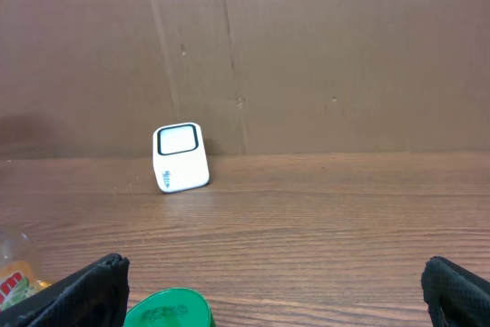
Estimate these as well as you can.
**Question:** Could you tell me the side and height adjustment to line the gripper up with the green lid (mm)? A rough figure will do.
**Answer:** left by 77 and down by 109

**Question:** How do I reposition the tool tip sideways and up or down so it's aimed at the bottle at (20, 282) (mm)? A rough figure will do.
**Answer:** left by 205 and down by 108

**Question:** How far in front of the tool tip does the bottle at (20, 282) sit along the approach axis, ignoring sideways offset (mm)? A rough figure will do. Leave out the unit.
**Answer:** 94

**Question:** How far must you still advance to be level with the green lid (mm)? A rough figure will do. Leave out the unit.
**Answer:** 73

